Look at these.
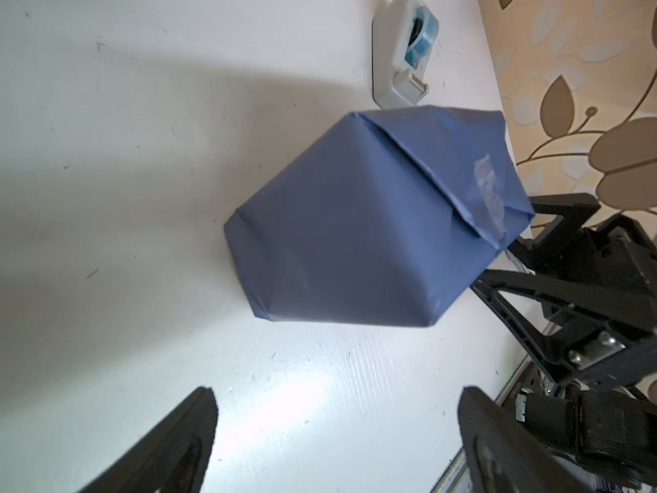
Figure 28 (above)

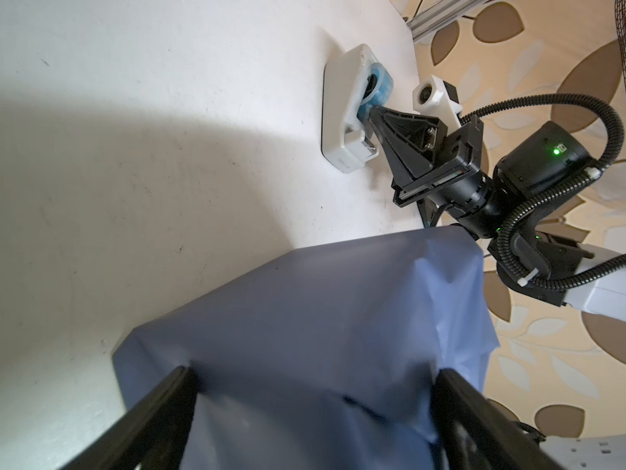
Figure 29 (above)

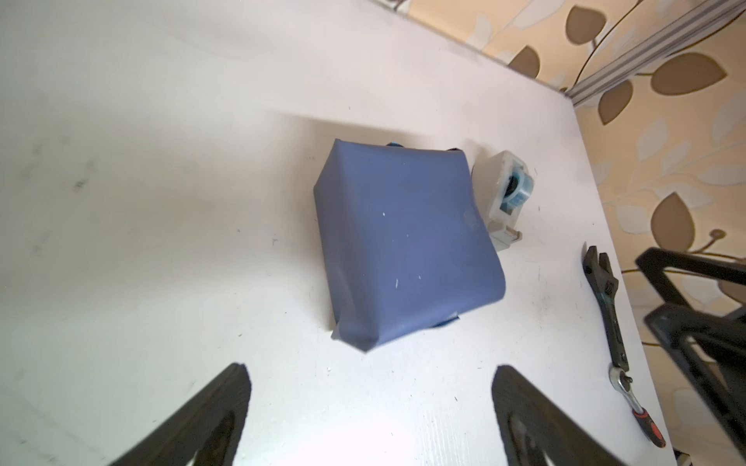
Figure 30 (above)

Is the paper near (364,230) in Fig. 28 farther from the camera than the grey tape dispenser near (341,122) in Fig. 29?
no
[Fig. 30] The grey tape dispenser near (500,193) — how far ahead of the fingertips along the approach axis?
9.8 inches
